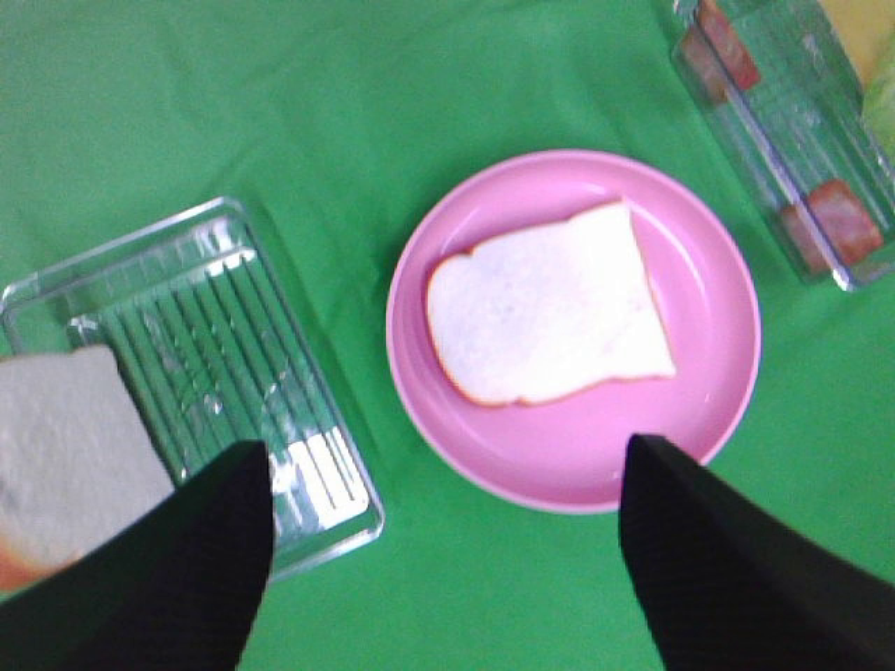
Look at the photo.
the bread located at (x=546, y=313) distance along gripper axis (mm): 263
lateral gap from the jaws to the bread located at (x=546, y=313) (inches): right by 2.4
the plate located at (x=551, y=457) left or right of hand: right
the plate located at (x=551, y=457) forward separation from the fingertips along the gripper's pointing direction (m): 0.240
